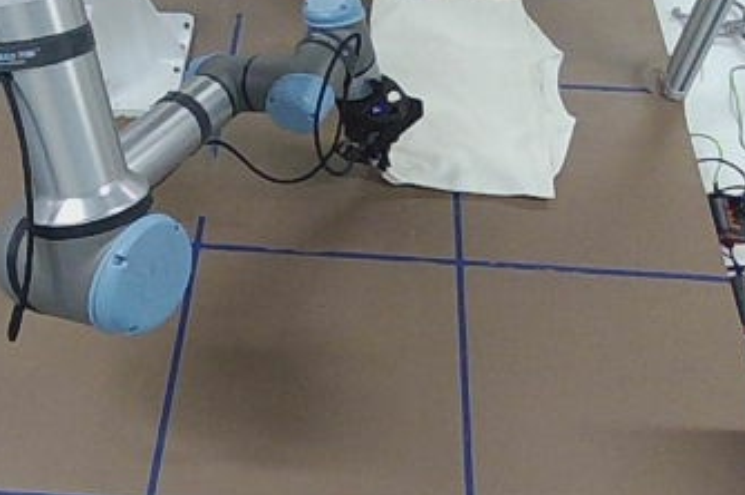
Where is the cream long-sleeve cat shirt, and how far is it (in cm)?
(487, 83), 146.2 cm
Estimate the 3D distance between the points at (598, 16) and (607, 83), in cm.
18.8
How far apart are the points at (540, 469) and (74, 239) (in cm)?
66.4
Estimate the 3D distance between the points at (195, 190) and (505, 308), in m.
0.516
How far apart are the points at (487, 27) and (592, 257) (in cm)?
53.7
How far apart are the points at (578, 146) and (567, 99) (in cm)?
11.1
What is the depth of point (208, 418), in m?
1.092
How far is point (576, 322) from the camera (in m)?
1.183
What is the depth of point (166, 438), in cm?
108.0
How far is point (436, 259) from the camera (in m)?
1.247
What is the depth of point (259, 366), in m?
1.139
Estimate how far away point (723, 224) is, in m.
1.373
